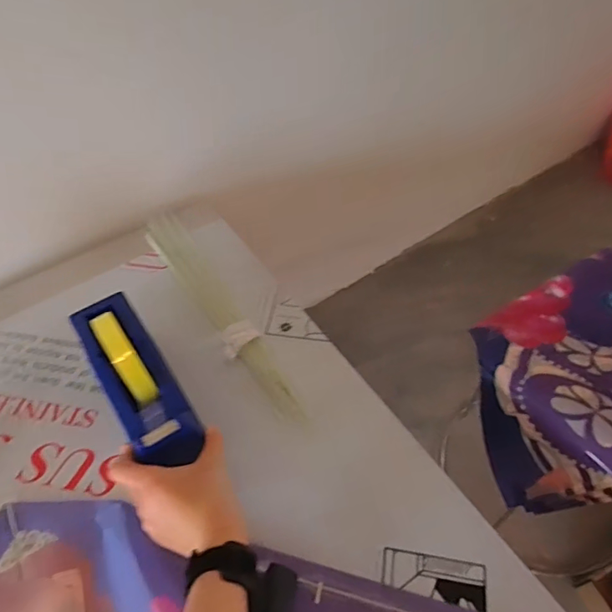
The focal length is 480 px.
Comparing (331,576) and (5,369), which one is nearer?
(331,576)

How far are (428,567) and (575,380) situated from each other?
1.001ft

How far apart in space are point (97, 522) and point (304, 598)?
0.718ft

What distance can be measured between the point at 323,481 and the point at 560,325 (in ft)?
1.253

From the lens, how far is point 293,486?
1.796 feet

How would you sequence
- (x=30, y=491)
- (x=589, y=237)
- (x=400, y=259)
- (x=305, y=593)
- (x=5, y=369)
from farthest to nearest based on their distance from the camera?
(x=589, y=237) → (x=400, y=259) → (x=5, y=369) → (x=30, y=491) → (x=305, y=593)

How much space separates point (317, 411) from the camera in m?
0.567

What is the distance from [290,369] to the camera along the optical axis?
0.597 m

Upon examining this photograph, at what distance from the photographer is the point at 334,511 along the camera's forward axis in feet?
1.736

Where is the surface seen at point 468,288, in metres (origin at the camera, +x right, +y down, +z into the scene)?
(0.472, -0.052, 1.402)

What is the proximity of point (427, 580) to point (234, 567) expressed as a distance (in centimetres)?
18.7

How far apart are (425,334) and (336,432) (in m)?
0.802

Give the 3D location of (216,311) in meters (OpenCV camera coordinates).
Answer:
(-0.117, 0.007, 0.626)

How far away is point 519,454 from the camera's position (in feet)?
2.056

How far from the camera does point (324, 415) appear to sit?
0.564m

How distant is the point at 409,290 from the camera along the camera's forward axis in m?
1.319

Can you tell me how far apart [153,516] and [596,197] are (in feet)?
5.099

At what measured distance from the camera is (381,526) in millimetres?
505

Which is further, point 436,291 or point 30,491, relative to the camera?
point 436,291

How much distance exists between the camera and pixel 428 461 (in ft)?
1.668

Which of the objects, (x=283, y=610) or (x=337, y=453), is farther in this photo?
(x=337, y=453)

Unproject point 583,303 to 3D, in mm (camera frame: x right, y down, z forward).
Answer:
(417, -4, 727)

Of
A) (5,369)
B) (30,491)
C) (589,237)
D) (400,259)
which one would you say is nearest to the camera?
(30,491)
